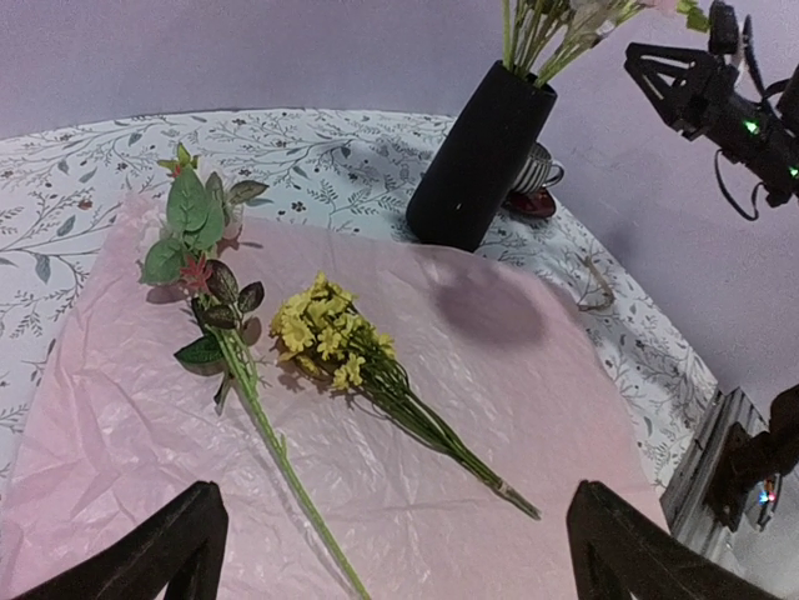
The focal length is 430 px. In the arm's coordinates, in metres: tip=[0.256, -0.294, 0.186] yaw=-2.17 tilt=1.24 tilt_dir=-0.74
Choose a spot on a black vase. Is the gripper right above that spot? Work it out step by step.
Black vase: pixel (458, 196)
Going straight down, the gripper lands at: (287, 572)
Error right in the picture ≈ 0.112 m
Error up in the picture ≈ 0.347 m
Picture right, in the arm's axes = (cos(yaw), sin(yaw)) = (cos(-2.17), sin(-2.17)) = (-0.564, -0.826)
Picture up, in the arm's axes = (-sin(yaw), cos(yaw)) = (0.826, -0.564)
Move = error right × picture right + error up × picture up = 0.112 × (-0.564, -0.826) + 0.347 × (0.826, -0.564) = (0.223, -0.288) m
Target = tip + move = (0.256, -0.294) + (0.223, -0.288) = (0.479, -0.582) m
Distance to move = √(0.223² + (-0.288)²) = 0.364 m
Lined up (within 0.02 m)? 0.364 ≥ 0.02, so no
